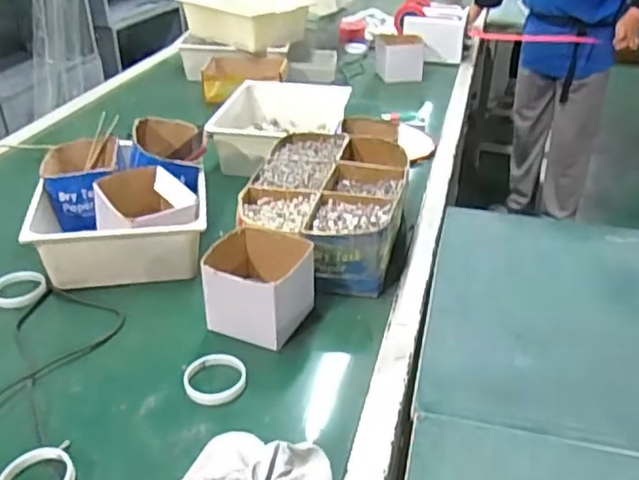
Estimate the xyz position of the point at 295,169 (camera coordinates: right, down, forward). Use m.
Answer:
(-0.044, -0.130, 1.173)

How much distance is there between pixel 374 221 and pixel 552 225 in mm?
415

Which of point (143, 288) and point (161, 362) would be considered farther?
point (143, 288)

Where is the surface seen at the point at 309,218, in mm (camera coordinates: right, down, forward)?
(-16, -36, 1061)

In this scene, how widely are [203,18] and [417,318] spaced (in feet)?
4.85

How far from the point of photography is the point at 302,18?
6.454 ft

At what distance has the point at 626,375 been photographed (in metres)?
0.89

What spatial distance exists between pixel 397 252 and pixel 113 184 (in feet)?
1.69

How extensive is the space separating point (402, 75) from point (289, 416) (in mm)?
1442

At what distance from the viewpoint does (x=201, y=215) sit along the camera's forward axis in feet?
3.49

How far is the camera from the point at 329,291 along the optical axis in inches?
40.55

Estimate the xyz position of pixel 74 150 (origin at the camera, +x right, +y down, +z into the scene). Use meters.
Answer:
(-0.472, -0.172, 1.230)

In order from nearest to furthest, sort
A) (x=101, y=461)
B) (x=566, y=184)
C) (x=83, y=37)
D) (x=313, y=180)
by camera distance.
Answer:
(x=101, y=461) < (x=313, y=180) < (x=83, y=37) < (x=566, y=184)

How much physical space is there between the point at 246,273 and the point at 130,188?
0.28 metres

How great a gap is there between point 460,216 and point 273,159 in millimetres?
395

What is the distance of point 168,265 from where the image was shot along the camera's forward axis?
1.06m

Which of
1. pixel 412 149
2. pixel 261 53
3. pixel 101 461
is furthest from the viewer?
pixel 261 53

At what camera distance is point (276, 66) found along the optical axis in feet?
6.36

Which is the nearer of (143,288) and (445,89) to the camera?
(143,288)

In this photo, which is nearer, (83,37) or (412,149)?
(412,149)

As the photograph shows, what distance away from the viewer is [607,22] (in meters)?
2.15

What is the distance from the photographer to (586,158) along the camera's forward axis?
7.948 feet

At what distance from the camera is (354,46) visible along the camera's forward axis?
2288 mm
